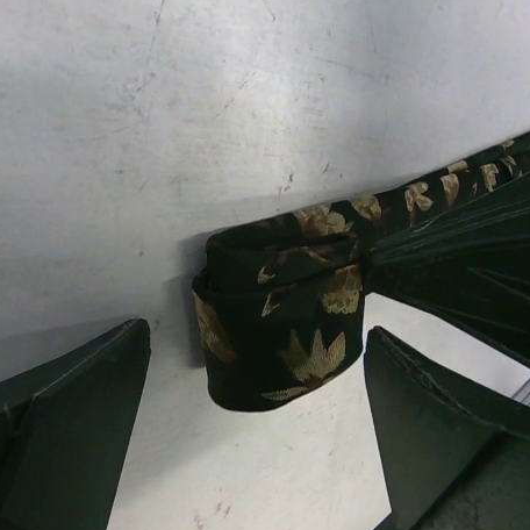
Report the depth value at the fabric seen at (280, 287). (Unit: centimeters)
Around 14 centimetres.
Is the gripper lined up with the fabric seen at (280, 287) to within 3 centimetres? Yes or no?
yes
